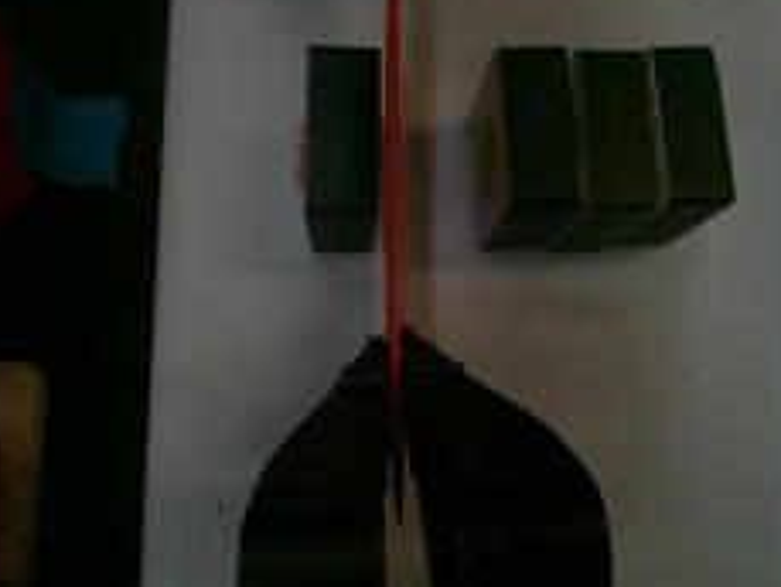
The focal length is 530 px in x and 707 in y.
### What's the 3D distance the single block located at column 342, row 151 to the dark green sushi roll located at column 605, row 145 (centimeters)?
6.2 cm

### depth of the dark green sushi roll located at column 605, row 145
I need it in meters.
0.123 m

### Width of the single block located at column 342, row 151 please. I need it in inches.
0.7 in

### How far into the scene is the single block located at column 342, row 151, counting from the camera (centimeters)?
12.4 cm

